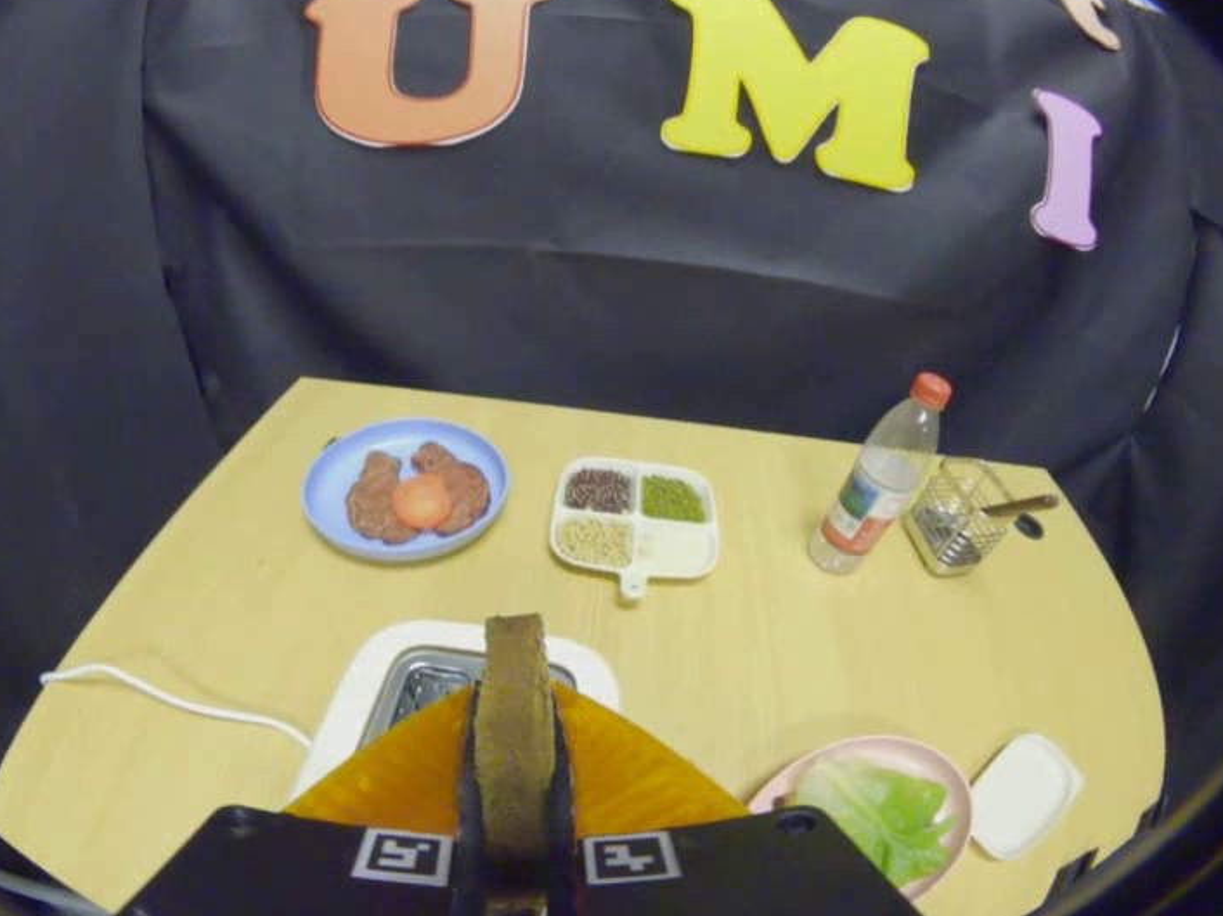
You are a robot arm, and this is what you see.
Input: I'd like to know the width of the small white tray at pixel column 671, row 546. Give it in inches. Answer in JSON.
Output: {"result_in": 6.3}
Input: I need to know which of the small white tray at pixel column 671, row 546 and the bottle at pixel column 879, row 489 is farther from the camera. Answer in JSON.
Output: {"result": "small white tray"}
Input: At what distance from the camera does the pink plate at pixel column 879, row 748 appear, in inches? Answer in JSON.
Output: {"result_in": 11.1}
